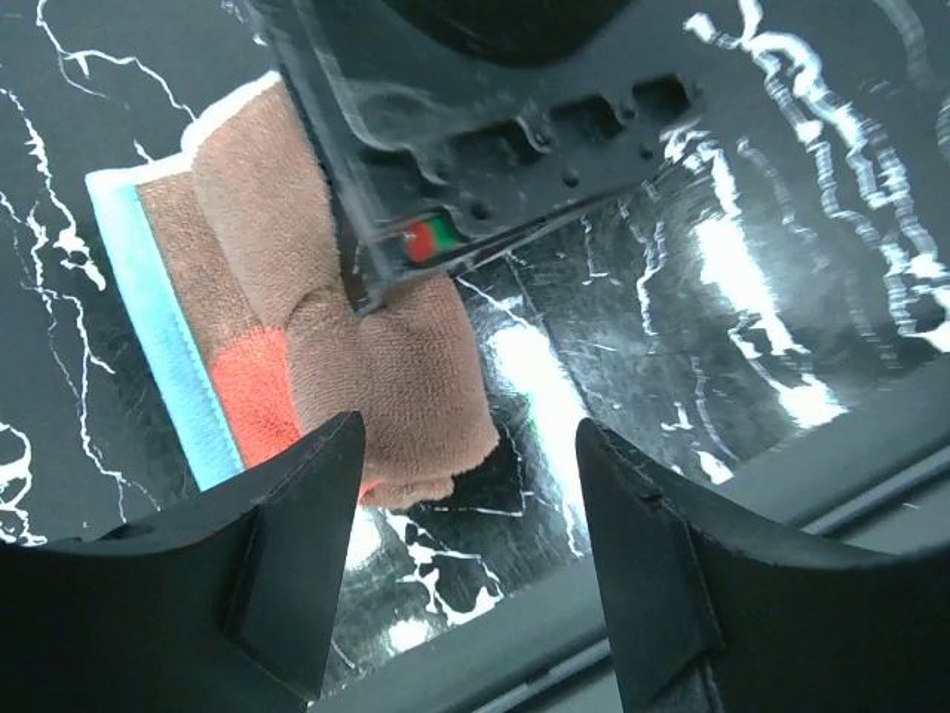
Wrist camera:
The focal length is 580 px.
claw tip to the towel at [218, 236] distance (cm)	9.9
